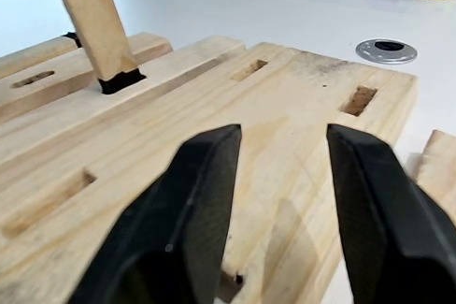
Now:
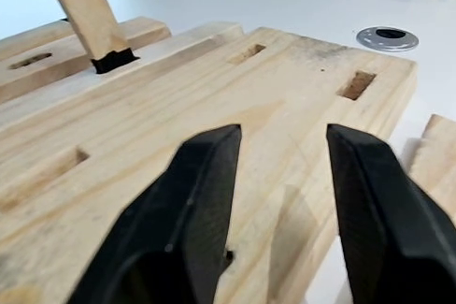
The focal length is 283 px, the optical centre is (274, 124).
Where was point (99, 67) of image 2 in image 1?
[106, 88]
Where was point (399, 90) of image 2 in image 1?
[400, 105]
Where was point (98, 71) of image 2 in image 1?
[105, 91]
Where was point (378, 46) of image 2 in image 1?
[378, 58]
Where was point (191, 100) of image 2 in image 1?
[195, 118]
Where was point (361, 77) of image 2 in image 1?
[362, 92]
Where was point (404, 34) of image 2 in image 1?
[402, 46]
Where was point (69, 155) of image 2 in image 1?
[76, 177]
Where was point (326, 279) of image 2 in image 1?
[335, 300]
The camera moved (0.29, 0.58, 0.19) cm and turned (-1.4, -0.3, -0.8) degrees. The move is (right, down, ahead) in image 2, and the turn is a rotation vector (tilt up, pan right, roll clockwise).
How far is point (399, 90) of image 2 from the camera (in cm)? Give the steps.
Match in image 1: (400, 105)
Lens distortion: small
Without the rotation = (400, 105) rotated by (1.4, 0.3, 0.8) degrees = (402, 100)
Parallax in y = 100 − 90 = 10 px
Pixels from centre = 100 − 124 = -24 px
Depth = (focal length × move down − pixels from centre × move ahead) ÷ parallax = (283 × 0.58 − (-24) × 0.19) ÷ 10 = (164.14 − (-4.56)) ÷ 10 = 168.7 ÷ 10 = 16.9 cm
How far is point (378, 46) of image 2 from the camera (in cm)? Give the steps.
Match in image 1: (378, 58)
Lens distortion: small
Without the rotation = (378, 58) rotated by (1.4, 0.3, 0.8) degrees = (381, 52)
Parallax in y = 52 − 46 = 6 px, too small to triangulate
Estimated depth ≈ 26.7 cm
